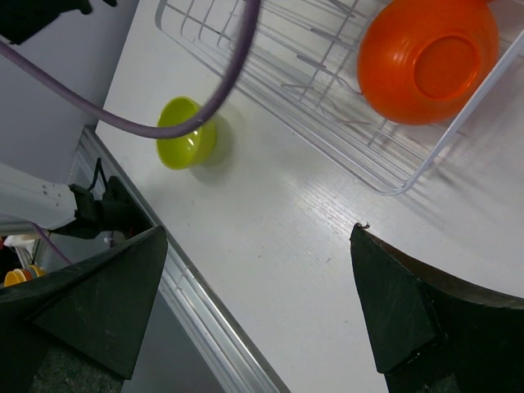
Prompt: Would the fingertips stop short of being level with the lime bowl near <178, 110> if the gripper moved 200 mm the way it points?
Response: Yes.

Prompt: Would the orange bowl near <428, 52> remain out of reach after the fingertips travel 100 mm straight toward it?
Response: Yes.

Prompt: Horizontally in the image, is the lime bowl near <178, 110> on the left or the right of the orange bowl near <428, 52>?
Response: Left.

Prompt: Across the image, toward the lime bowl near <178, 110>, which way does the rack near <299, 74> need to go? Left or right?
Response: Left.

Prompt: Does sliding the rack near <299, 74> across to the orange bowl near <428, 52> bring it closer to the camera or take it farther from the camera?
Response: Closer.

